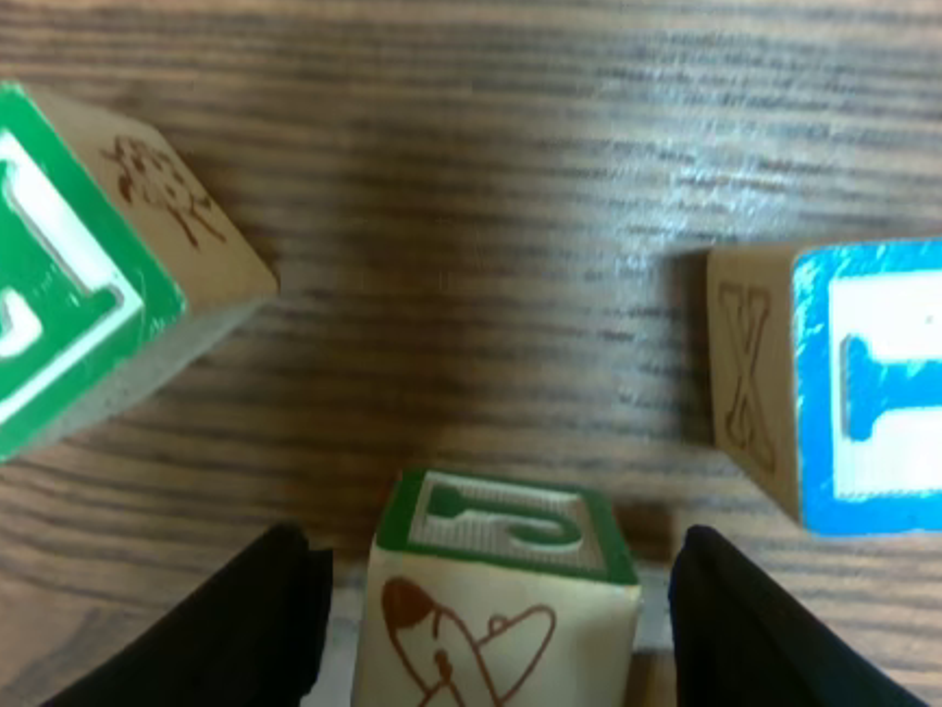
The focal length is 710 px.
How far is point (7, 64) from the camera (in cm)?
10.3
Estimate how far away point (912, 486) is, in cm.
7.1
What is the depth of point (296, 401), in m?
0.10
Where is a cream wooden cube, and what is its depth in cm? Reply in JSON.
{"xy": [503, 590], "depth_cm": 7.5}
